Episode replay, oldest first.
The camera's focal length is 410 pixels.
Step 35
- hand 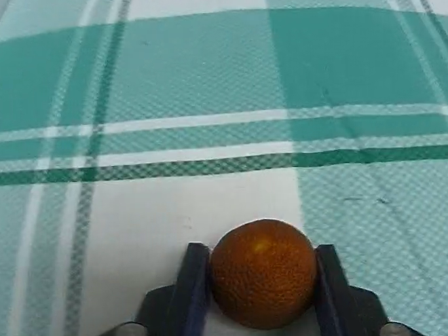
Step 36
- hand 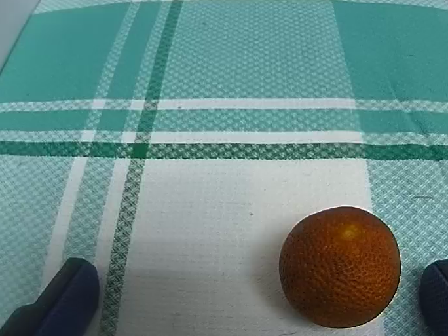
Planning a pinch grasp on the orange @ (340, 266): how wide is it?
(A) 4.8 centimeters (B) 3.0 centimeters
B
